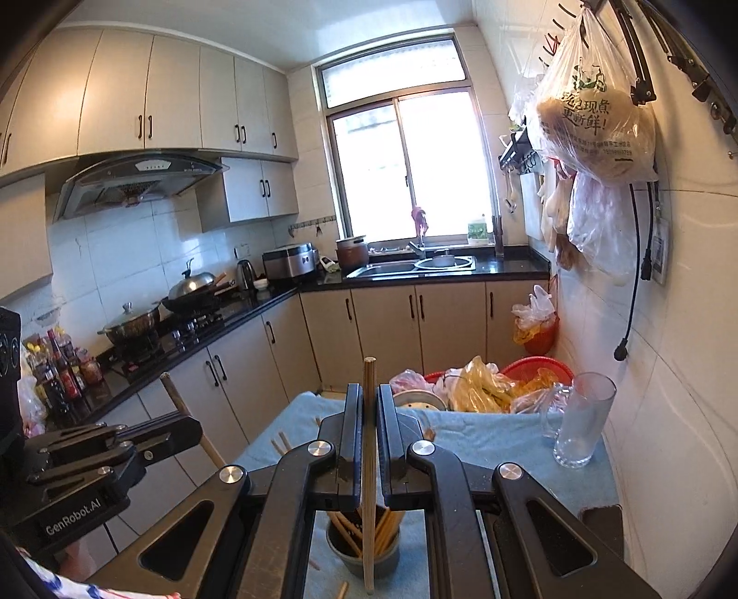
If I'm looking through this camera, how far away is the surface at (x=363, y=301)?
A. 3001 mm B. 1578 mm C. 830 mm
B
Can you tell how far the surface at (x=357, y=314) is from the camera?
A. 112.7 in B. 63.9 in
B
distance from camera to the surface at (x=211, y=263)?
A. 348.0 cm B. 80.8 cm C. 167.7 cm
C
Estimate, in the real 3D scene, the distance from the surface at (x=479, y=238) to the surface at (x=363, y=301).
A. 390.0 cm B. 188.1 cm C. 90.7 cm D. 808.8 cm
C
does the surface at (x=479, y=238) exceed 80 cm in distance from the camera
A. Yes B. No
A
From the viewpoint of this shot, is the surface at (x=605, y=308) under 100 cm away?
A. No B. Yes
B
